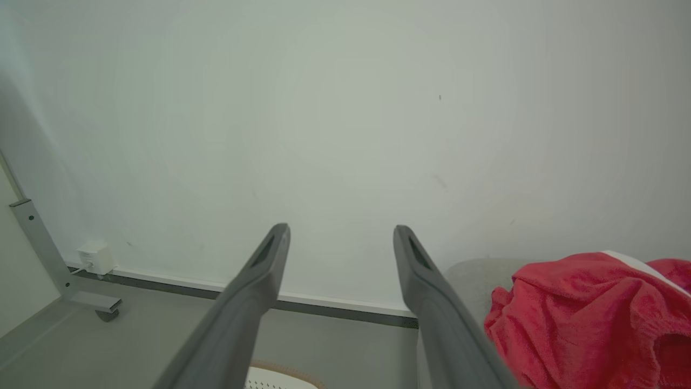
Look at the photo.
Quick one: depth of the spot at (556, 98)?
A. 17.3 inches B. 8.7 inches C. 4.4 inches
A. 17.3 inches
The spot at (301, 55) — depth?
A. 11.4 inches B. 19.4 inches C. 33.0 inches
B. 19.4 inches
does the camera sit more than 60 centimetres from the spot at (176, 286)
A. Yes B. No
A. Yes
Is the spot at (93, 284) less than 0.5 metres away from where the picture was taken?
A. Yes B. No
B. No
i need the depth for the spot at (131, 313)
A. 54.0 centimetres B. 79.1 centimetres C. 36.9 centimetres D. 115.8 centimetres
B. 79.1 centimetres
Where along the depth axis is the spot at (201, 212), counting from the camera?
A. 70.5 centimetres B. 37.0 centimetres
A. 70.5 centimetres
